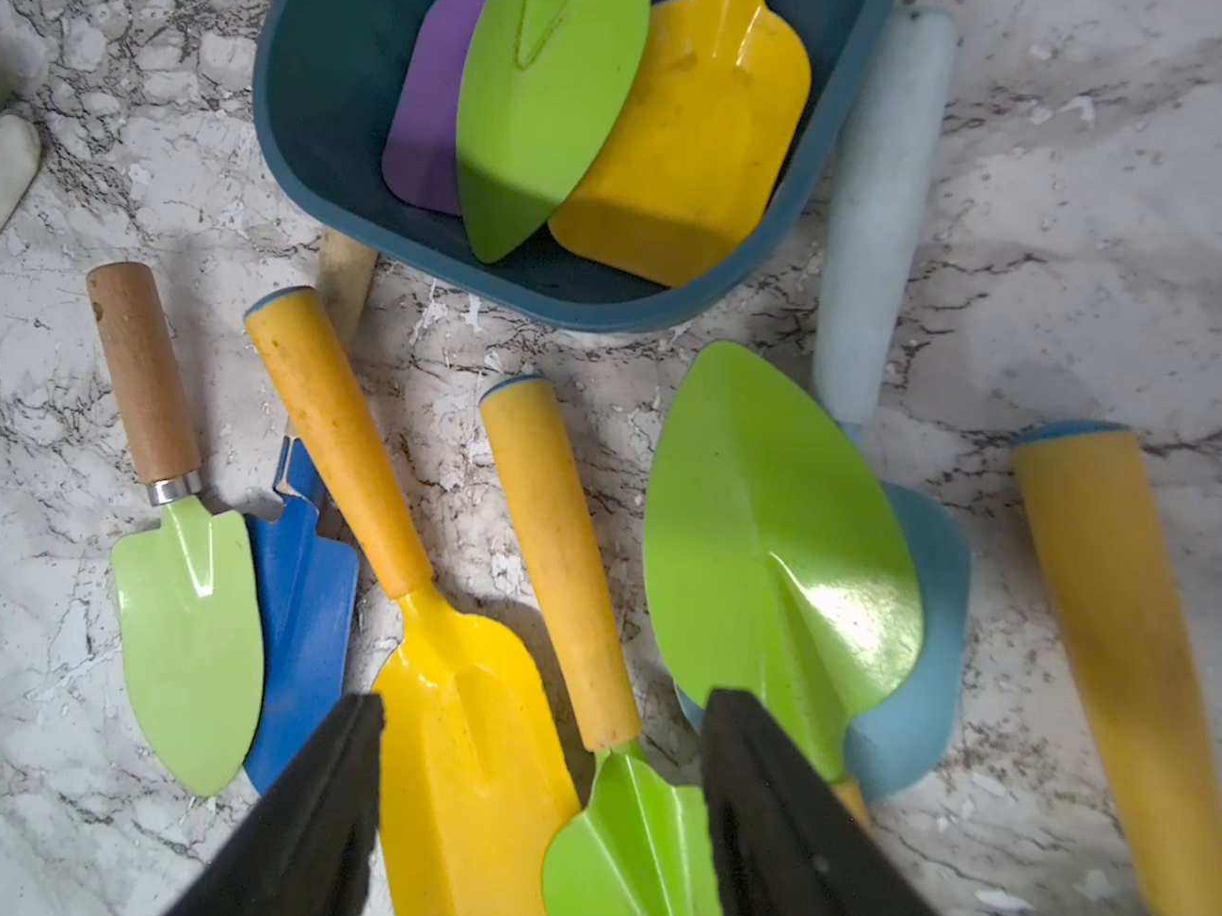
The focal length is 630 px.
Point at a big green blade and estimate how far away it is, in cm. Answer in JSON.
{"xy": [782, 537], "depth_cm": 17.8}
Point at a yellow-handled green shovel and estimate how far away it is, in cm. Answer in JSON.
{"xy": [556, 560], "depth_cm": 18.5}
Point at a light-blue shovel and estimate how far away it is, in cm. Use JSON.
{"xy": [881, 207], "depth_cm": 16.5}
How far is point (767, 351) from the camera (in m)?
0.20
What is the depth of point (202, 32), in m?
0.29
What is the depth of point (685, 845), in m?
0.17
